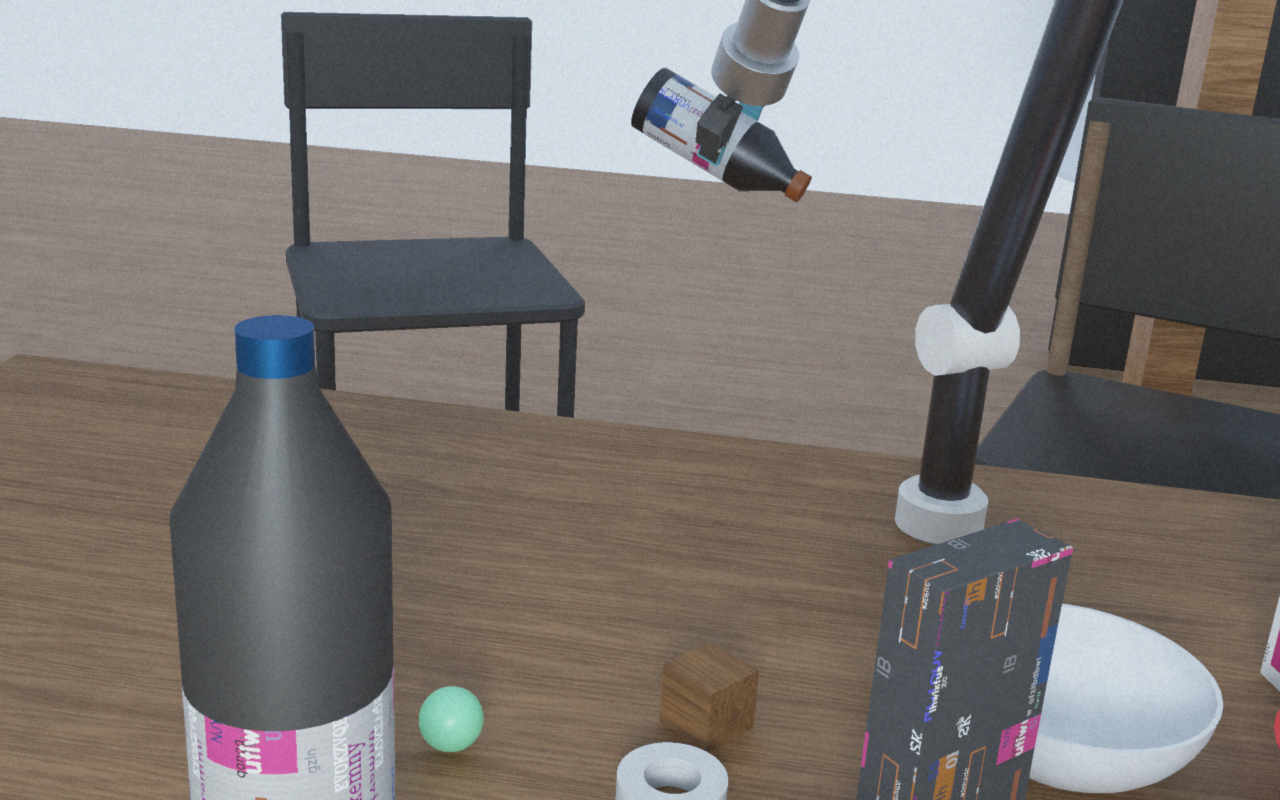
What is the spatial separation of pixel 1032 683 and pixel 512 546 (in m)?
0.445

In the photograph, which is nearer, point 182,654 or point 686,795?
point 182,654

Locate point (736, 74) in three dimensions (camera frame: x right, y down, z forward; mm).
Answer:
(89, -301, 1274)

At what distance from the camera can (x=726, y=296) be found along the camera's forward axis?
3821mm

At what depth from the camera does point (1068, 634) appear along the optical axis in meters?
0.885

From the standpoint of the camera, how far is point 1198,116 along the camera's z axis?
1.796m

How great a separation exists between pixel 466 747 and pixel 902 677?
26.5 cm

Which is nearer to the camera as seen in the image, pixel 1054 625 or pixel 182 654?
pixel 182 654

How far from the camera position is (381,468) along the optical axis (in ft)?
3.796

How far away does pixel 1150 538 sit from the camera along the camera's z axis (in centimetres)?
111.4

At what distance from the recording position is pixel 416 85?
2.353m

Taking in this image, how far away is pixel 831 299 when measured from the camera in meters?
3.849

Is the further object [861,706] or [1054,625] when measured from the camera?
[861,706]

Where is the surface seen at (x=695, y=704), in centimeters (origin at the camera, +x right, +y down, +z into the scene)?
(3.3, 17.9, 81.0)

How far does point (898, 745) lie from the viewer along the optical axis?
68.6 cm

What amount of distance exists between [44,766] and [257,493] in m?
0.348

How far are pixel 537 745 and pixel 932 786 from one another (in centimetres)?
23.9
